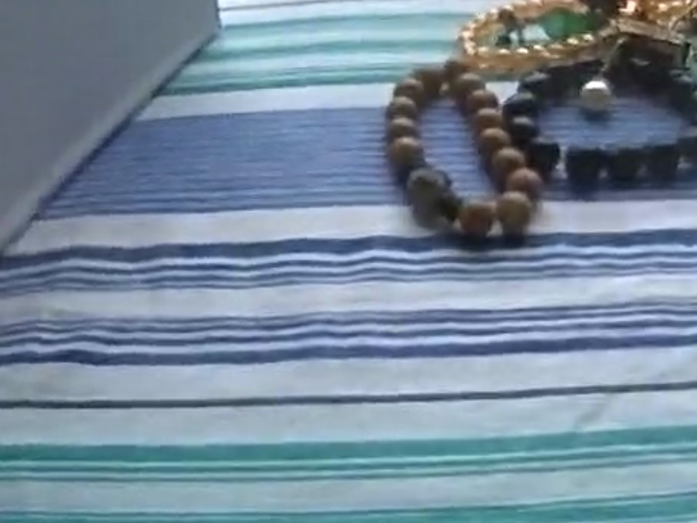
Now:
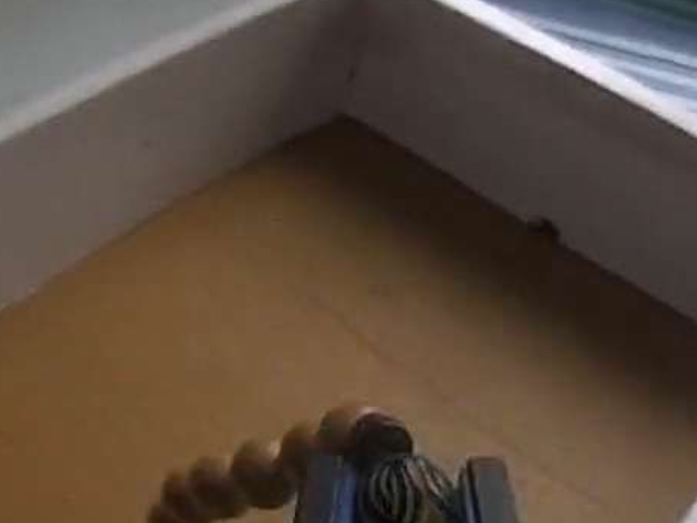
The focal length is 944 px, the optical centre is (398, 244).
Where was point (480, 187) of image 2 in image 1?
out of view
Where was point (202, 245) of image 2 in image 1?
out of view
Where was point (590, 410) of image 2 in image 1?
out of view
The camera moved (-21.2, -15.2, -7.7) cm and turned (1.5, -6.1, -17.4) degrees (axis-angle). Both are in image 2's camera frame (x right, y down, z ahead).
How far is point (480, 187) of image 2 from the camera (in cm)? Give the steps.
Match in image 1: out of view, so can't triangulate
Estimated depth ~ 50.9 cm
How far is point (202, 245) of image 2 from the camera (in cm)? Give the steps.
Match in image 1: out of view, so can't triangulate
Estimated depth ~ 45.4 cm
